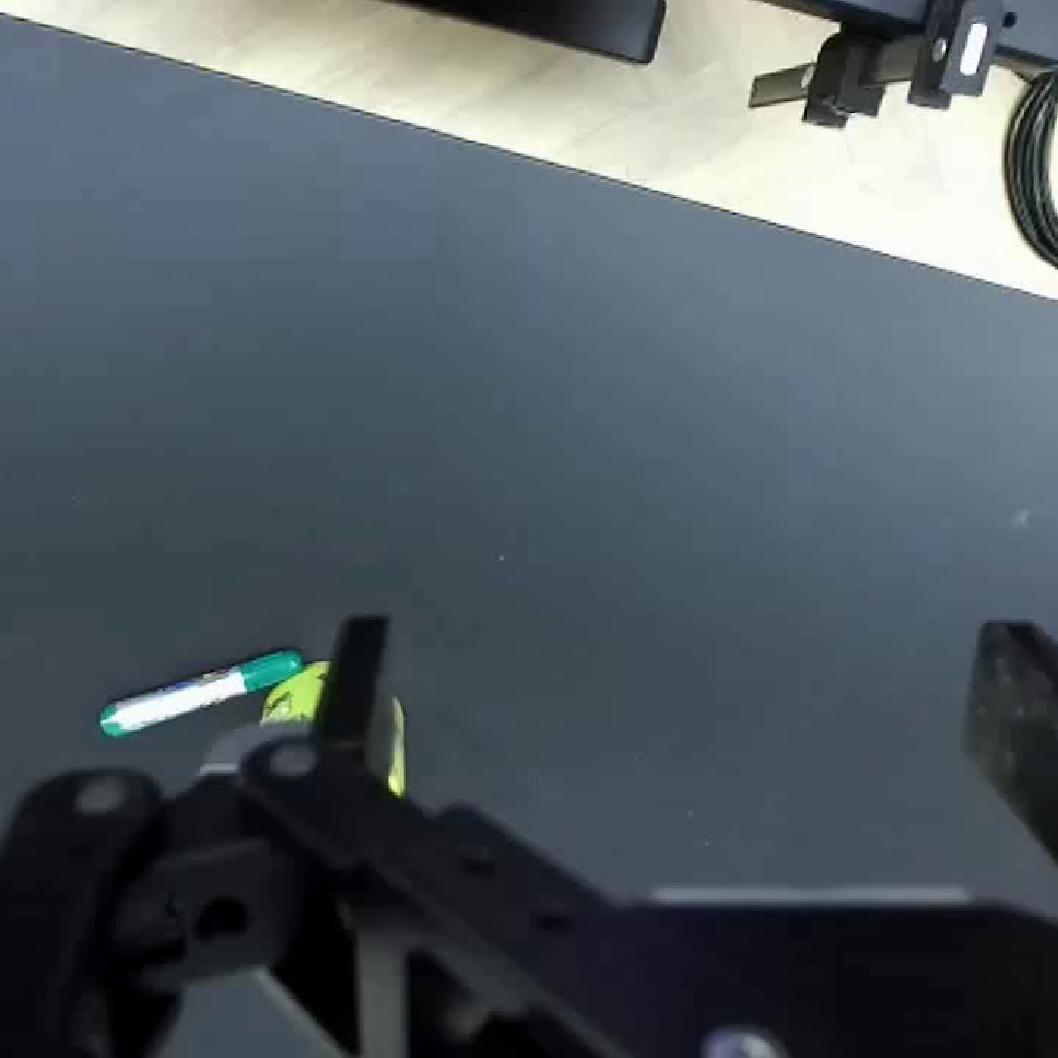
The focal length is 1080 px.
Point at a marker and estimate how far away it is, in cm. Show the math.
Location: (132, 714)
Edge pixels: (100, 725), (300, 658)
Size in pixels = √((300 − 100)² + (725 − 658)²) = 211 px
Physical size ≈ 12.1 cm
Distance from the camera = focal length × physical size ÷ size in pixels = 1080 × 12.1 ÷ 211 = 61.9 cm
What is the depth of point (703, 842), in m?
0.698
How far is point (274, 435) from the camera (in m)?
0.588
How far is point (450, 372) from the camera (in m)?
0.583
